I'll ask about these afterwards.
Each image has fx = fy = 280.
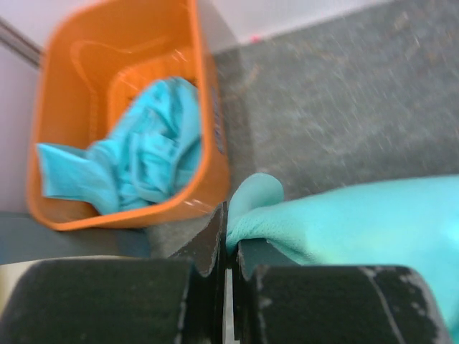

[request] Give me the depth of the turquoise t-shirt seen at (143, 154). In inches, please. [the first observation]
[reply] Roughly 18.4 inches
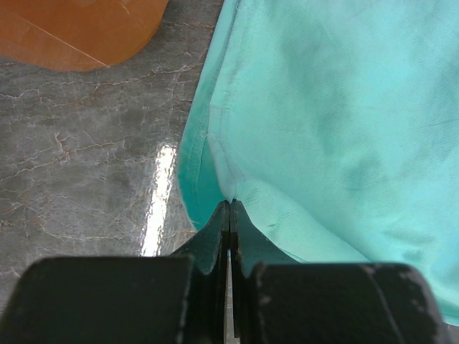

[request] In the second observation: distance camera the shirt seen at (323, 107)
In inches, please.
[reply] Roughly 8.2 inches
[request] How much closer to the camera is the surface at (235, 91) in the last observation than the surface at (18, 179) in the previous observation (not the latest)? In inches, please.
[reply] 10.5 inches
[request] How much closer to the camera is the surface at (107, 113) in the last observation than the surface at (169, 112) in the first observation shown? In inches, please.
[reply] 11.3 inches
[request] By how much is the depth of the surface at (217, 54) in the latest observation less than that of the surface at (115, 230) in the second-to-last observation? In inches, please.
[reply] 9.0 inches
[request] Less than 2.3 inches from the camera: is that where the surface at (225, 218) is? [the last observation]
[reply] No
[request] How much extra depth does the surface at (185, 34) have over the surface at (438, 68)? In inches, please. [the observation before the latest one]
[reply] Roughly 3.1 inches
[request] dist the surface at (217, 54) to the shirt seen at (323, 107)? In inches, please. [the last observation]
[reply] Roughly 3.4 inches
